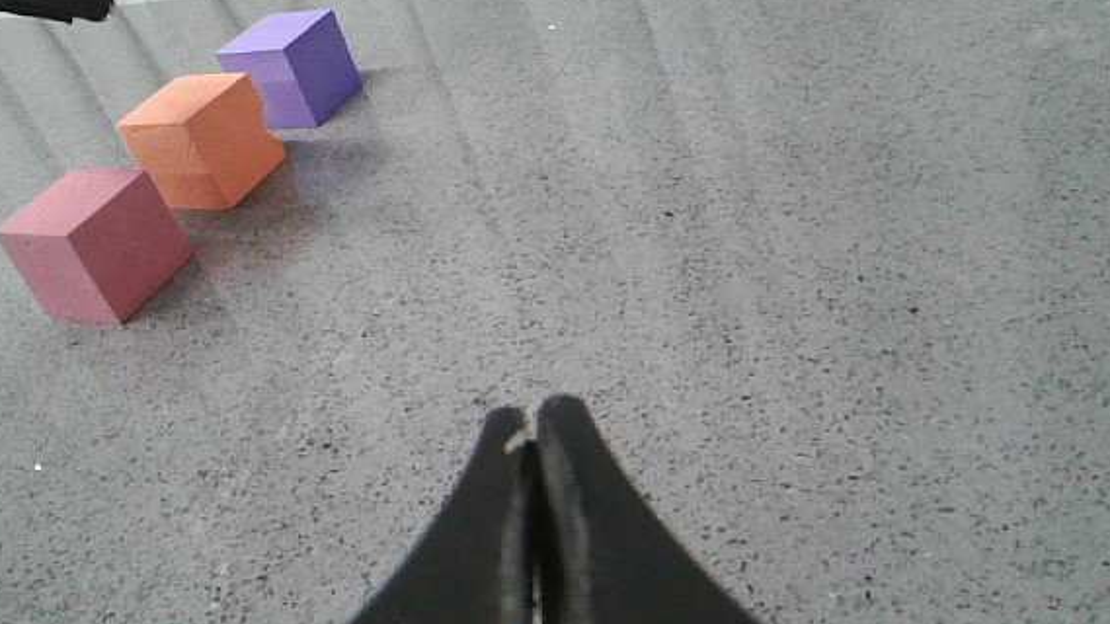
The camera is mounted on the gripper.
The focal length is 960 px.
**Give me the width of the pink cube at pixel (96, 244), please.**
about 8.0 centimetres

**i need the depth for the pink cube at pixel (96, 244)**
about 48.1 centimetres

